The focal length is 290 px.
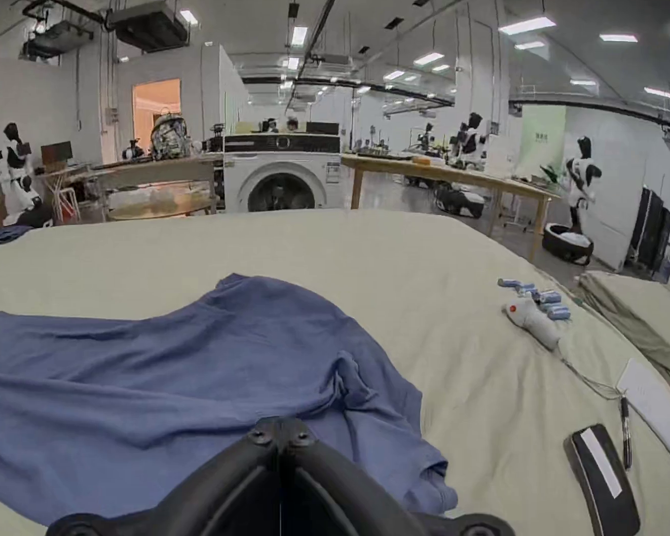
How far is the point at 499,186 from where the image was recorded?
1.670 meters

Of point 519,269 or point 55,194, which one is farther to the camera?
point 55,194

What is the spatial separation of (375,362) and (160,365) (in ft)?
0.834

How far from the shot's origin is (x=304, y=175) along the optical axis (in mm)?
1414

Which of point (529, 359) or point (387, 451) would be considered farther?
point (529, 359)

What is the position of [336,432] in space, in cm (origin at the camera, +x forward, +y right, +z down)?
(24.3, 0.7, 15.3)

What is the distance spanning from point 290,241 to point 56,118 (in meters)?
6.315

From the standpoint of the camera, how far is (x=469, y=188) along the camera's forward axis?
13.806 ft

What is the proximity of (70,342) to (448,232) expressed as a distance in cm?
99.7

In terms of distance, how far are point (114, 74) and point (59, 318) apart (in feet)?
23.061

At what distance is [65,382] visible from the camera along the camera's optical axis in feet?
0.708

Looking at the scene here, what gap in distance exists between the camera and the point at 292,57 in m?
6.663

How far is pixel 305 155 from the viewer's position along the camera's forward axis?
136.3 centimetres

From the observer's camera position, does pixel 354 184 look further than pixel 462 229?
Yes

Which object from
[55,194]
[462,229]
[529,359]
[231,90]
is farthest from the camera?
[231,90]

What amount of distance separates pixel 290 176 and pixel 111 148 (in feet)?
18.851

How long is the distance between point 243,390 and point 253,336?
0.080m

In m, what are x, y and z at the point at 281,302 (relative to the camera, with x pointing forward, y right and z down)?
(0.384, -0.072, 0.047)

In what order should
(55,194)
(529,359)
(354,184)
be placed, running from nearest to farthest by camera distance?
(529,359) → (354,184) → (55,194)

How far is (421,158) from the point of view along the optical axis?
5.136 ft

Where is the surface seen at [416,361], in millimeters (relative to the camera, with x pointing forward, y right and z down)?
(347, 106, 115)

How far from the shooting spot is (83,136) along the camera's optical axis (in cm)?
387.6

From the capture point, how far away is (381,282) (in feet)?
1.734
